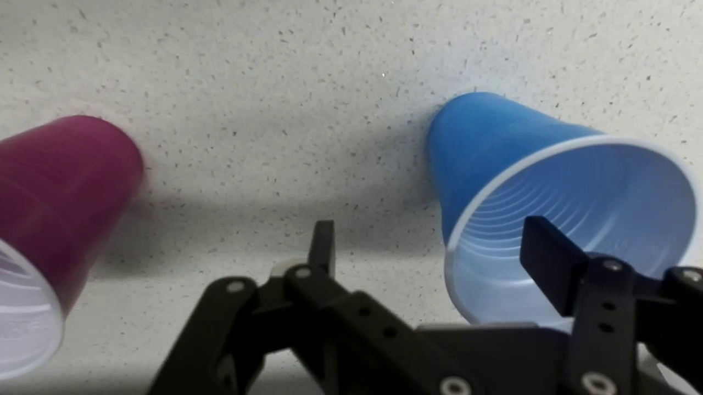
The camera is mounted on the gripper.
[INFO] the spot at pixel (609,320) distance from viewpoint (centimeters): 8.7
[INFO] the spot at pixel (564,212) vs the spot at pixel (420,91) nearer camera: spot at pixel (564,212)
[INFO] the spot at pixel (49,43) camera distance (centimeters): 21.2
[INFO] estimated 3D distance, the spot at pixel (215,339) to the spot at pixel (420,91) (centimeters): 18.4
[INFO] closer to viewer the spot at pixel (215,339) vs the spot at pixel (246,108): spot at pixel (215,339)
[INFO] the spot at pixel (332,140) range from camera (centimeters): 24.7
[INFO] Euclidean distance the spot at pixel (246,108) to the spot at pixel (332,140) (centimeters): 5.3
